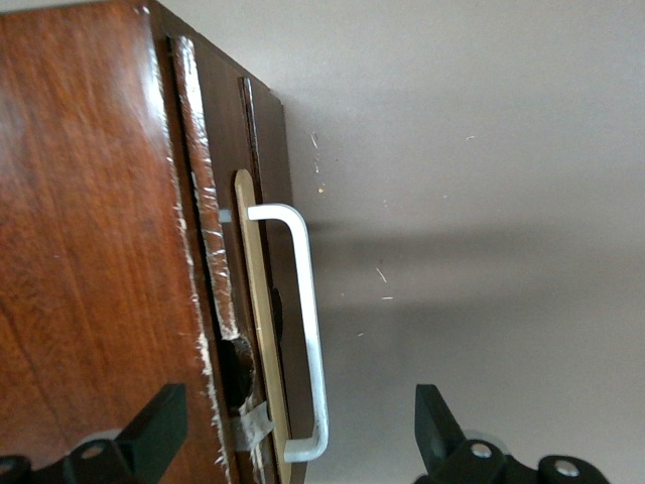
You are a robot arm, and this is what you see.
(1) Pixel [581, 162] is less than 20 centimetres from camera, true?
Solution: no
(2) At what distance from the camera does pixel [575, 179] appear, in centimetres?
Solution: 34.3 centimetres
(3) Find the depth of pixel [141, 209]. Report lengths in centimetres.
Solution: 16.7 centimetres
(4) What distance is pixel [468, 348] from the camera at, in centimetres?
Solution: 38.8 centimetres
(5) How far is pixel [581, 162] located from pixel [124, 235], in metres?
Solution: 0.361 metres
